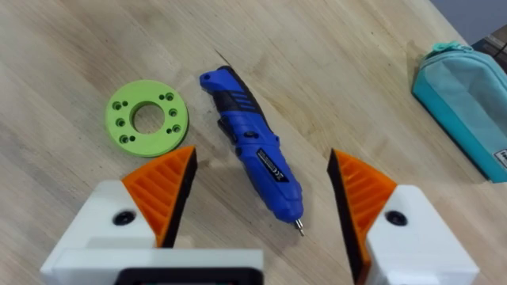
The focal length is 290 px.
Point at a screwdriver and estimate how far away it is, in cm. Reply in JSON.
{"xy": [253, 150], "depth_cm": 32.3}
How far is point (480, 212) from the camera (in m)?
0.438
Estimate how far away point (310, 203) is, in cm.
37.7
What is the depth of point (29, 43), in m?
0.316
